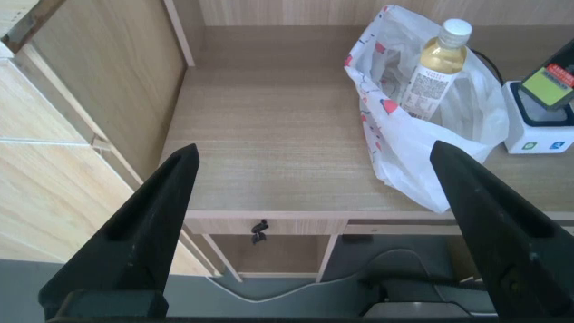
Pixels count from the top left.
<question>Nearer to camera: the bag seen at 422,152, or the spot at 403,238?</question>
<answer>That would be the bag seen at 422,152.</answer>
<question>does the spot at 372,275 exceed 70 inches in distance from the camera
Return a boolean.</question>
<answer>False</answer>
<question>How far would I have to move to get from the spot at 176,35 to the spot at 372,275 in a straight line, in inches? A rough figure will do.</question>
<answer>Looks like 38 inches.</answer>
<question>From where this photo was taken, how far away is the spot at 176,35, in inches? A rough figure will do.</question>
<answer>23 inches.</answer>
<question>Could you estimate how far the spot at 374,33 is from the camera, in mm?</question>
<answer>523 millimetres from the camera.</answer>
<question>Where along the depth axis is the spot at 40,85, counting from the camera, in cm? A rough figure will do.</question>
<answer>Looks like 30 centimetres.</answer>
